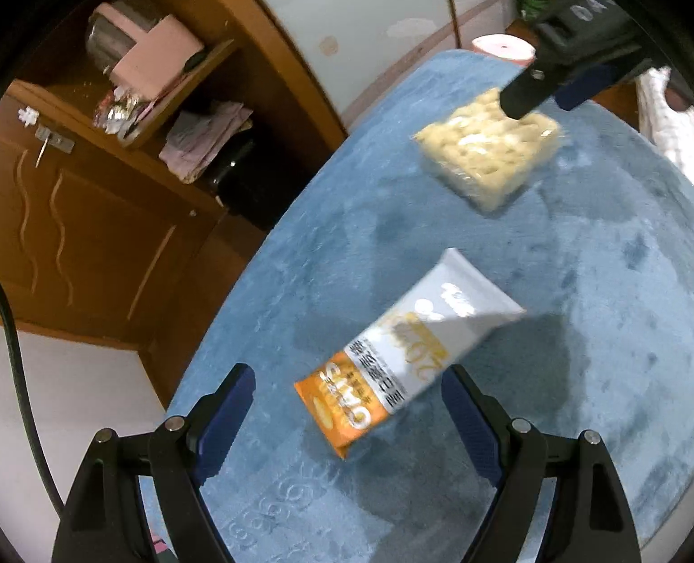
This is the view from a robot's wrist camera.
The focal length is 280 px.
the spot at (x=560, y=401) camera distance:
4.3 inches
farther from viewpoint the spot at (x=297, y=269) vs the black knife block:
can't see any black knife block
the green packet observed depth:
not visible
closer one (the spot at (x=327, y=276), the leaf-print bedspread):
not in the image
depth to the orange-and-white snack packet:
5.1 inches
